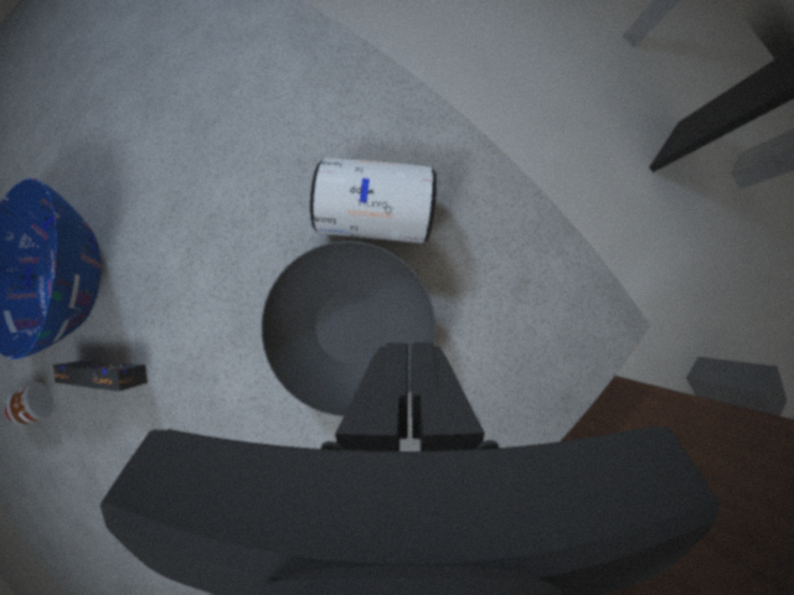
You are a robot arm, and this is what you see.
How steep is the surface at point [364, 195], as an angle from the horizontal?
13 degrees.
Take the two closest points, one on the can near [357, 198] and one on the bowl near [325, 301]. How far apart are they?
1.0 cm.
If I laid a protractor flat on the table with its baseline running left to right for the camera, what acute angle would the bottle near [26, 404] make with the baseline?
19 degrees.
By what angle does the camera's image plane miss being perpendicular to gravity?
3 degrees.
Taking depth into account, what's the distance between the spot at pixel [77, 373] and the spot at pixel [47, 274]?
19.1 cm.
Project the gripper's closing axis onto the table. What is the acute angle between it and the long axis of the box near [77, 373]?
2 degrees.
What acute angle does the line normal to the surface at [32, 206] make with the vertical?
74 degrees.
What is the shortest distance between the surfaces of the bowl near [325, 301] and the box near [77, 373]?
18.2 cm.
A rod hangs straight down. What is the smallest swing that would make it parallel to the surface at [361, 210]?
56 degrees.
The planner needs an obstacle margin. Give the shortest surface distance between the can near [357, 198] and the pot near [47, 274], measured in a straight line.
28.3 cm.
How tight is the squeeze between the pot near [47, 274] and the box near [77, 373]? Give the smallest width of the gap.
2.2 cm.
